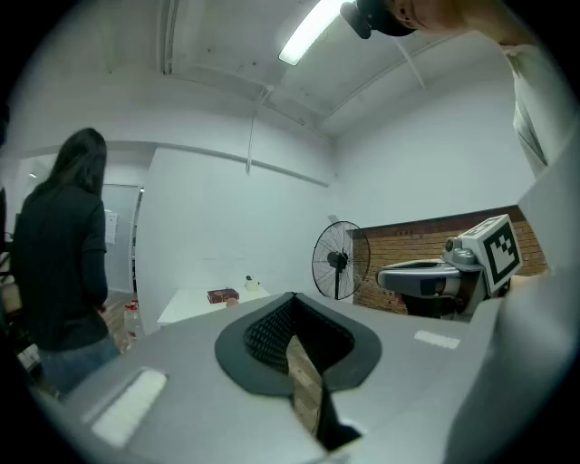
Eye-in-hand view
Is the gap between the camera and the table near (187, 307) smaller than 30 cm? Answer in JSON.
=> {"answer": false}
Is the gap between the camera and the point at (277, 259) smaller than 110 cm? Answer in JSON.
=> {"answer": false}
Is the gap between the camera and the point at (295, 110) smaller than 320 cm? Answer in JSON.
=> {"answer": true}
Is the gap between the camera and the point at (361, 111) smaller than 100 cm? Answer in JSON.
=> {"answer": false}
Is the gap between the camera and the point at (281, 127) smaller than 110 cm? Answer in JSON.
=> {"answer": false}
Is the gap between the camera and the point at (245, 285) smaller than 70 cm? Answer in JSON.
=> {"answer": false}
